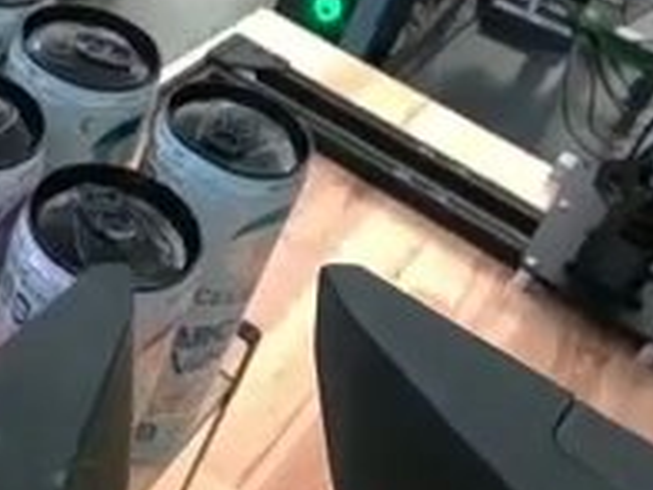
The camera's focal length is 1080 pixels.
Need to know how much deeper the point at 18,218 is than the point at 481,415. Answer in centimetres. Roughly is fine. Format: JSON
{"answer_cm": 25}

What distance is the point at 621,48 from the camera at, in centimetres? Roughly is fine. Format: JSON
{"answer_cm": 296}

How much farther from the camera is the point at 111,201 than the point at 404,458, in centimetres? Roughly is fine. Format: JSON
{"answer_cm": 24}

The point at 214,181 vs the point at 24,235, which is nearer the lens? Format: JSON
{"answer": "point at 24,235"}

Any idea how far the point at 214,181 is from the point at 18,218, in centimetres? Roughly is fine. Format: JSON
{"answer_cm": 7}

